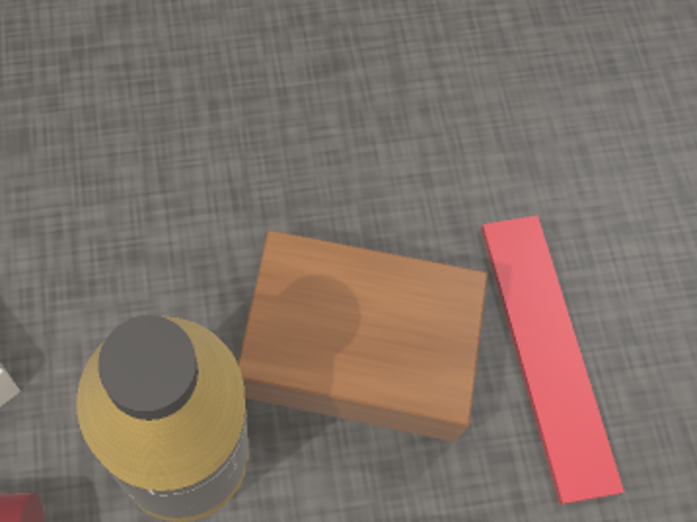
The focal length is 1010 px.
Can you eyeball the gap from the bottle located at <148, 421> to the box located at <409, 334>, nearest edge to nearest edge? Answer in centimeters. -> 0.5 centimetres.
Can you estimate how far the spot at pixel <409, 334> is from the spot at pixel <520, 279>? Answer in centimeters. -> 7.5 centimetres.
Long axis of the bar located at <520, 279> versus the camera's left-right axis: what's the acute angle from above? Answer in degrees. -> 78 degrees.
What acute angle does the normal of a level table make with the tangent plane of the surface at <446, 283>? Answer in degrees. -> 90 degrees.
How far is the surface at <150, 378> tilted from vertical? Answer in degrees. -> 90 degrees.
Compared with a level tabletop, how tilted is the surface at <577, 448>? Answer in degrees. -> 0 degrees.
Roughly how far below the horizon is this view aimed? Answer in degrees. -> 69 degrees.
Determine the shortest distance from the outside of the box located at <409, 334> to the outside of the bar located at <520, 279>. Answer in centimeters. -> 1.3 centimetres.
